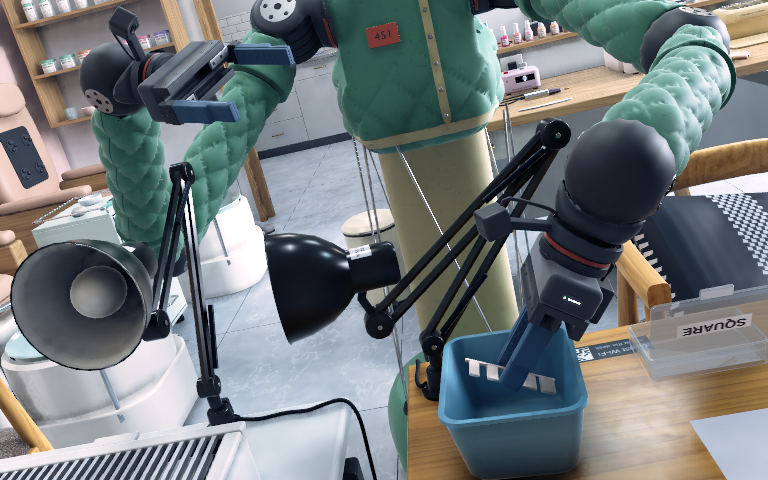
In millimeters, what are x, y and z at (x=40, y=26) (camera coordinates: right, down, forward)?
(-2143, -1332, 4231)

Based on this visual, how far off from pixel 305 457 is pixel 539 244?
36.4cm

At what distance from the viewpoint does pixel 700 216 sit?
43.75 inches

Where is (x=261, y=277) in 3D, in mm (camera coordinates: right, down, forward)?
(-637, 195, 3529)

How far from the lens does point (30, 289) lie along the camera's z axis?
2.017ft

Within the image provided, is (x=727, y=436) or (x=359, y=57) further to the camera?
(x=359, y=57)

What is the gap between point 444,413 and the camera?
60.5 centimetres

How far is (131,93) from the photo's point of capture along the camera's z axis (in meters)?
0.796

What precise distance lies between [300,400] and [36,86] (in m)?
2.968

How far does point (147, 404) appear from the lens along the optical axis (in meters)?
2.164

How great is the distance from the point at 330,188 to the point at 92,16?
192.3 centimetres

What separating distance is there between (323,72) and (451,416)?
6160 millimetres

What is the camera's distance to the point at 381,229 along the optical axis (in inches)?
106.34

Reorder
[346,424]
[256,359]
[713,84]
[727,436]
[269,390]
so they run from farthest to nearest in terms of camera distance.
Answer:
[256,359] → [269,390] → [346,424] → [713,84] → [727,436]

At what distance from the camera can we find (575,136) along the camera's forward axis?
272.4 centimetres

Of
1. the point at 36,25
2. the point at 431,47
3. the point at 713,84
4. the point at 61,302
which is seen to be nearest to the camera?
the point at 61,302

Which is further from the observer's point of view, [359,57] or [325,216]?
[325,216]

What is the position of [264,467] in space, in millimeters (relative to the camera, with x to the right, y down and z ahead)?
(-133, 254, 757)

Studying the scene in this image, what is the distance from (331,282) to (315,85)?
6.080 metres

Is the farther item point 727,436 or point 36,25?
point 36,25

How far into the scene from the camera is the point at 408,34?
1366 millimetres

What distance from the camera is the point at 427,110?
140.6cm

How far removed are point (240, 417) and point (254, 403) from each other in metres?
1.573
